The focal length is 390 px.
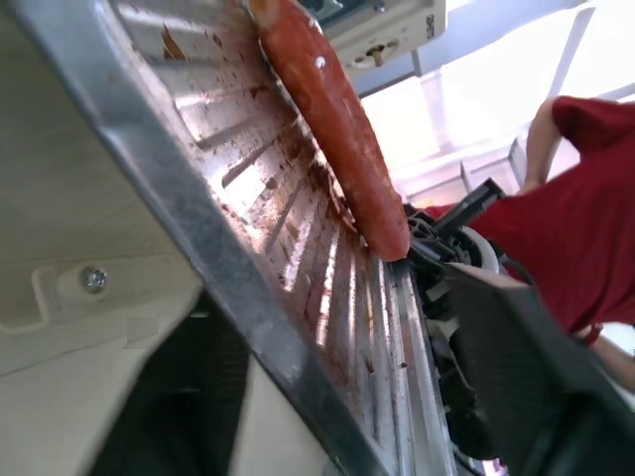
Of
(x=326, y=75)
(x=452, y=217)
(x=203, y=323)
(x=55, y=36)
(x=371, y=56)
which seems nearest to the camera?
(x=55, y=36)

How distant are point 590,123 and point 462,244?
0.87 metres

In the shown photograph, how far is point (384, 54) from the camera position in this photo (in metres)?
0.32

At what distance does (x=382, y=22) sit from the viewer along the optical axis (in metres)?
0.28

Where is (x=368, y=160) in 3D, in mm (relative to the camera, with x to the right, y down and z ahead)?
(18, -28, 139)

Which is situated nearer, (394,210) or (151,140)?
(151,140)

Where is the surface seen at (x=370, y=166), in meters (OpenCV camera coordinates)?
(0.019, -0.026, 0.139)

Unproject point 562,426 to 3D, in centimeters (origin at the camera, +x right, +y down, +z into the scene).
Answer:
(3.9, 3.0, 6.1)

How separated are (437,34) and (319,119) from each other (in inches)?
9.57

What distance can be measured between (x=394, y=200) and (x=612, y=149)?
3.118ft

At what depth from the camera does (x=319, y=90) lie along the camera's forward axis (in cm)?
13.1

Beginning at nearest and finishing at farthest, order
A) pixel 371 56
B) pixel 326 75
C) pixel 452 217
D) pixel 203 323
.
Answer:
pixel 203 323, pixel 326 75, pixel 452 217, pixel 371 56

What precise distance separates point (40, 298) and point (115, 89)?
0.412 ft

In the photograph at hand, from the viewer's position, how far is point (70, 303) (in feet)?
0.49

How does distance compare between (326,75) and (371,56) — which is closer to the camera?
(326,75)

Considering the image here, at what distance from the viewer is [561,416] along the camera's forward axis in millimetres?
61

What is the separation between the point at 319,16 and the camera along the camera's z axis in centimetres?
27.9

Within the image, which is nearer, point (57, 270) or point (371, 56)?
point (57, 270)

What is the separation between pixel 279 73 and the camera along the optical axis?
5.31 inches

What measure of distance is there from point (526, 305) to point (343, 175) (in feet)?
0.27

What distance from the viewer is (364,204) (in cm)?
14.3

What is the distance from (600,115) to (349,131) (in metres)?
0.99

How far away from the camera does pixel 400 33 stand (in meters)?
0.30
